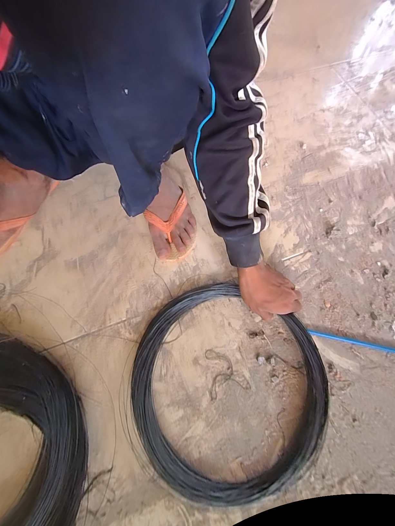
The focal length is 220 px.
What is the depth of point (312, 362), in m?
0.334
